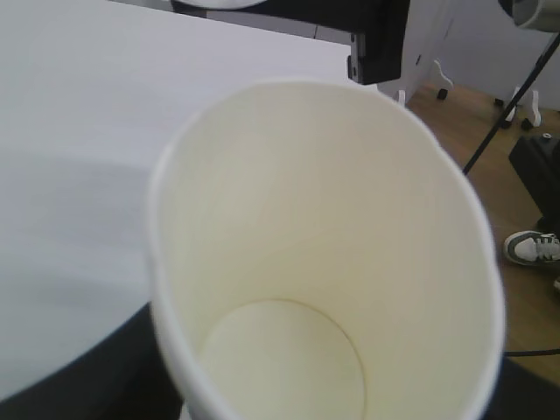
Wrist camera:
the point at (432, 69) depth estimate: 76.1 inches
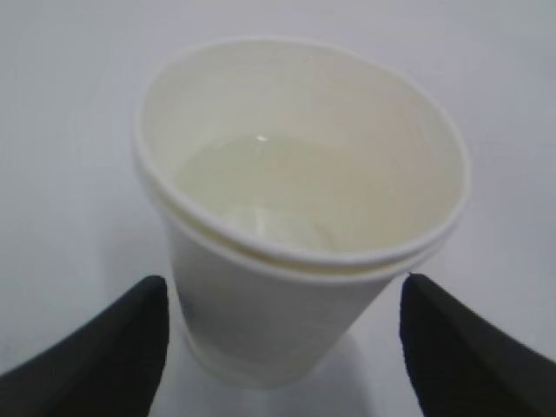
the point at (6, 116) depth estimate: 7.5 inches
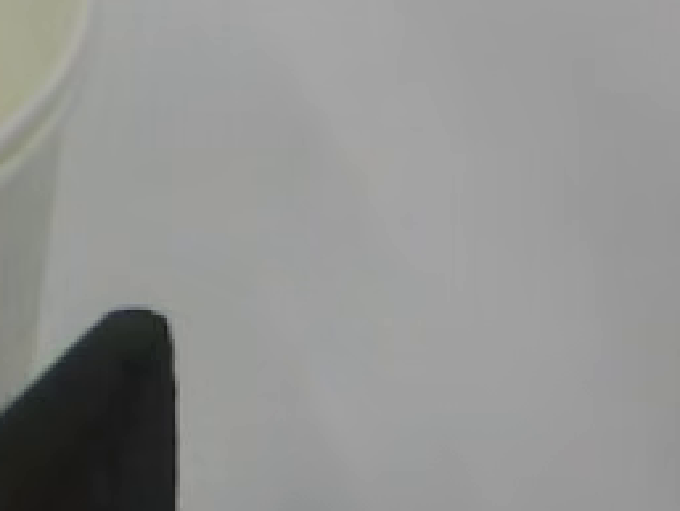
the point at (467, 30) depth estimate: 10.4 inches
